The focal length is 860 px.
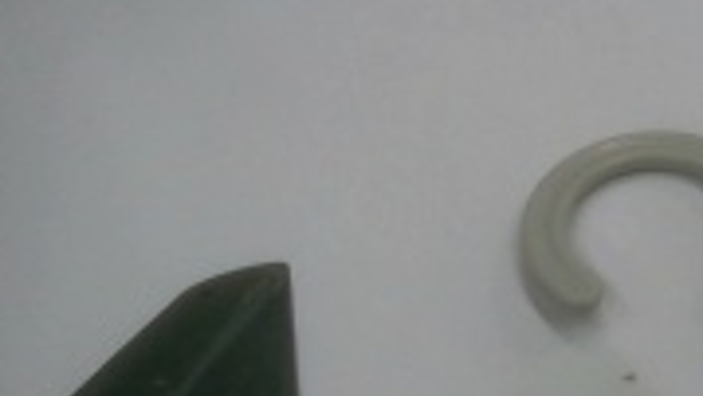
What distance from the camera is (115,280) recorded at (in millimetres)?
237

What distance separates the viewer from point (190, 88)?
0.278m

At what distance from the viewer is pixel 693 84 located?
0.227m

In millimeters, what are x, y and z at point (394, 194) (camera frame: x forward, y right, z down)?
(231, 12, -1)

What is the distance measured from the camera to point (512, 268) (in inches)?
8.13

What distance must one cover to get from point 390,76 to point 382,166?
3.5 centimetres

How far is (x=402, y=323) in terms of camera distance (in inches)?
8.07

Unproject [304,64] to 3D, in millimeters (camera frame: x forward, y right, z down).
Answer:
(273, -13, -41)

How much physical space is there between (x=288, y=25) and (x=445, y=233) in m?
0.103

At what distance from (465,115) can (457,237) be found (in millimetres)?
43

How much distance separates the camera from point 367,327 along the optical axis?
0.680ft

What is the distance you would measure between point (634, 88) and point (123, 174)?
0.147m

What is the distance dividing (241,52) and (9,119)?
0.073m

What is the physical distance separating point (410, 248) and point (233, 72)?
0.306ft

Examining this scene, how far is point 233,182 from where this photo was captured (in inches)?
9.80

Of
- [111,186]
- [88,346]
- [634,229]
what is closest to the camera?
[634,229]

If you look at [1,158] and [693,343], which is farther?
[1,158]

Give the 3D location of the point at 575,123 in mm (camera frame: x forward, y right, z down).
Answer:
(230, 61, -21)

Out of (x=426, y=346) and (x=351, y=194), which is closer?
(x=426, y=346)

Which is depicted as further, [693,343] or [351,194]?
[351,194]

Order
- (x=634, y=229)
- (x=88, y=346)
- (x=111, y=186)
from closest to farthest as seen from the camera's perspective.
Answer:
1. (x=634, y=229)
2. (x=88, y=346)
3. (x=111, y=186)

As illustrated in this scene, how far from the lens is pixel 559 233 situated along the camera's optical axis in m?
0.203

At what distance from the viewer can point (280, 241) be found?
231mm
